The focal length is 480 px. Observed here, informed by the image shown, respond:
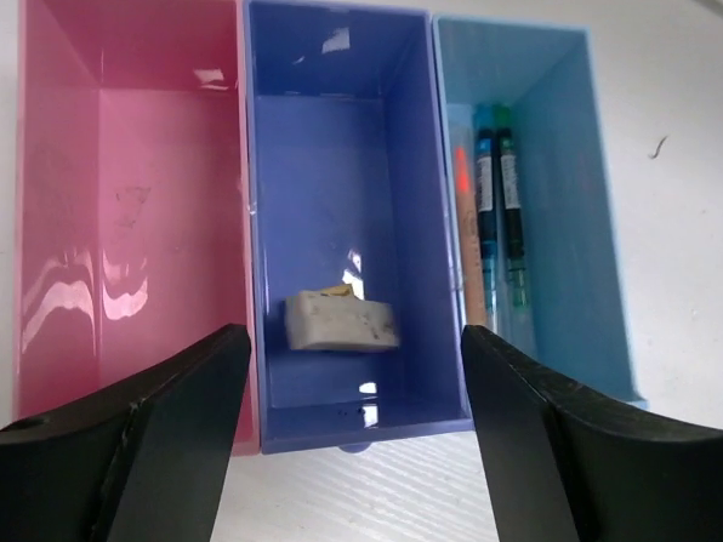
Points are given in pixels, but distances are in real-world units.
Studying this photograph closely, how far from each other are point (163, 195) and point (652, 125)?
0.29 metres

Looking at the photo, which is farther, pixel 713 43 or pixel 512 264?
pixel 713 43

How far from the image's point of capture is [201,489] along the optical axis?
11.0 cm

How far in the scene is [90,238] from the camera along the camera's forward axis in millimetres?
212

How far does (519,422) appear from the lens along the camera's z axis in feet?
0.30

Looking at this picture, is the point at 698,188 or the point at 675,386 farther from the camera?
the point at 698,188

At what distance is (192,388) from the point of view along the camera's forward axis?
105mm

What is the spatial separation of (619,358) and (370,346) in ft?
0.34

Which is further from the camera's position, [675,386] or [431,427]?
[675,386]

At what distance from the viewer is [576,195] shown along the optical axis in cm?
21.4

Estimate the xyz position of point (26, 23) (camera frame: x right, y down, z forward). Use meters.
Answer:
(-0.114, -0.084, 0.164)

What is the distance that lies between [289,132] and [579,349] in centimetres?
17.6

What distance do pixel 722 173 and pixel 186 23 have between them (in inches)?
12.81

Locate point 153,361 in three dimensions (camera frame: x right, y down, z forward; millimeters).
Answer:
(-94, 41, 215)

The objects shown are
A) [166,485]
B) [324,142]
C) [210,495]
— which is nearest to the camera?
[166,485]

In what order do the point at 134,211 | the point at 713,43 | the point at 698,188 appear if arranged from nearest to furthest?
the point at 134,211 → the point at 698,188 → the point at 713,43

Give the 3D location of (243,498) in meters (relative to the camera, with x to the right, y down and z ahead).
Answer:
(-0.054, 0.105, 0.215)

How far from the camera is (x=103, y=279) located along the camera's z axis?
0.22m

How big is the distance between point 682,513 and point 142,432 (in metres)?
0.08

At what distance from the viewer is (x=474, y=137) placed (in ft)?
0.85

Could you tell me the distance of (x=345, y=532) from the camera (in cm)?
22.1

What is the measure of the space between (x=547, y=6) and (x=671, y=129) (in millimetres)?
111

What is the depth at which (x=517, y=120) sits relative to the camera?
25.9 centimetres
